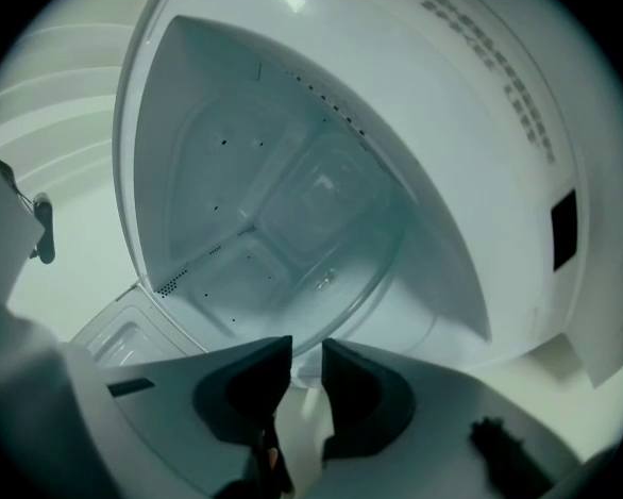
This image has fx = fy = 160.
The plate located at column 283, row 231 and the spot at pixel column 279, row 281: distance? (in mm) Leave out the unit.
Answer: 110
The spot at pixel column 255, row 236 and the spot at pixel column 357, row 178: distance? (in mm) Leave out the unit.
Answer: 237
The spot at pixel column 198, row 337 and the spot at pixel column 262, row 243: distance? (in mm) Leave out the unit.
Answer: 226
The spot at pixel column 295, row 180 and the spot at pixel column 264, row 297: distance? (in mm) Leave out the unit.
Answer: 229
